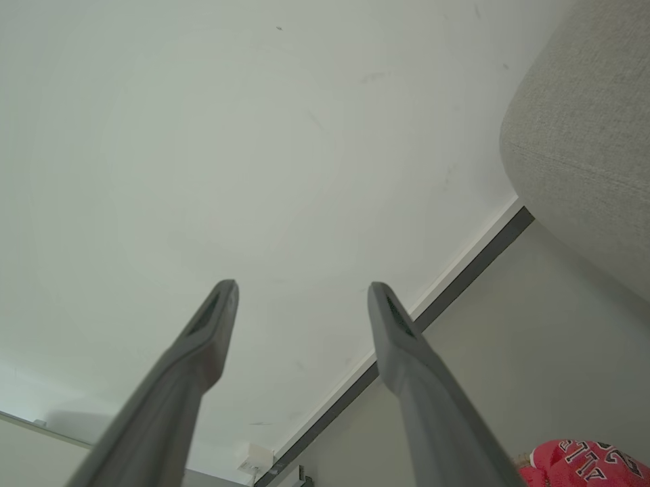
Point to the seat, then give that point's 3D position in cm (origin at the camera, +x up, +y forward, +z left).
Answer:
(633, 135), at (7.1, 22.2, -20.1)

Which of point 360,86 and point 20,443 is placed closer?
point 360,86

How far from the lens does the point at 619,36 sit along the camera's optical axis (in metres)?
0.251

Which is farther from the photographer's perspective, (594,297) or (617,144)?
(594,297)

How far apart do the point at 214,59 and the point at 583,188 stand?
0.524 metres

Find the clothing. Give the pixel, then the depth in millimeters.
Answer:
(585,463), 280 millimeters

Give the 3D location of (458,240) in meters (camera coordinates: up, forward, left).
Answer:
(0.005, 0.704, -0.275)

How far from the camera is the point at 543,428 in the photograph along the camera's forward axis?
482 millimetres

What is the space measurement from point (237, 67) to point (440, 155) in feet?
1.238

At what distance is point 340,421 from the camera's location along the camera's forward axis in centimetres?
91.0

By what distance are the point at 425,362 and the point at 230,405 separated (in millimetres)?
975

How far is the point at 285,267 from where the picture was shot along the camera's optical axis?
2.321 feet

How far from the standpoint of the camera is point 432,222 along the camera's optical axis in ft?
2.237

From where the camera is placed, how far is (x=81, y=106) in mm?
545

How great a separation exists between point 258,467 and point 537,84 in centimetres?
113.2

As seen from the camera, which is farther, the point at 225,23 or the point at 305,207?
the point at 305,207

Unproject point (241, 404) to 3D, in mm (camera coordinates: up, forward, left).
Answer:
(-458, 898, 239)

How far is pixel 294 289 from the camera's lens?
28.92 inches

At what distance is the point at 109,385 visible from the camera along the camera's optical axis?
841 mm
